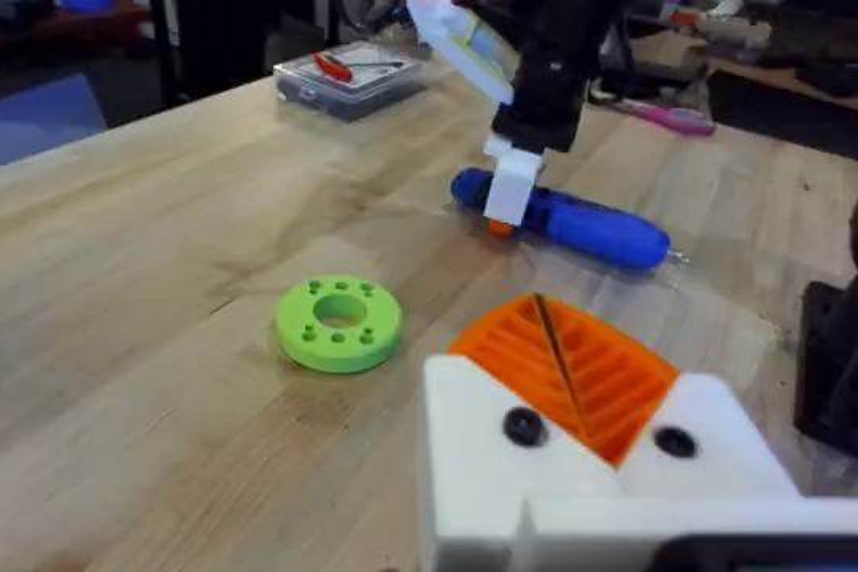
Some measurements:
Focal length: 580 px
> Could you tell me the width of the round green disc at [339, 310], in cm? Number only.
8.6
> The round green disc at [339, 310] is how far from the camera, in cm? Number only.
42.8
